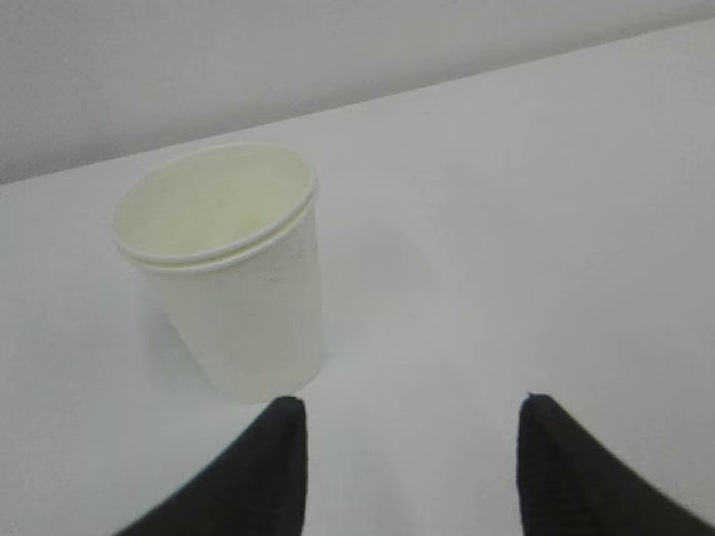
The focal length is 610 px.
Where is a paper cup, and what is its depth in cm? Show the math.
Pixel: (216, 226)
Endpoints: (211, 149), (223, 391)
Span in pixels = √((223 - 211)² + (391 - 149)²) = 242 px
Physical span ≈ 9.4 cm
Distance = focal length · physical span / span in pixels = 610 · 9.4 / 242 = 23.7 cm
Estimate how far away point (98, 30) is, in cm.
39.9
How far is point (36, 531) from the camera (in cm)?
21.1
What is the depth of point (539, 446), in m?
0.10
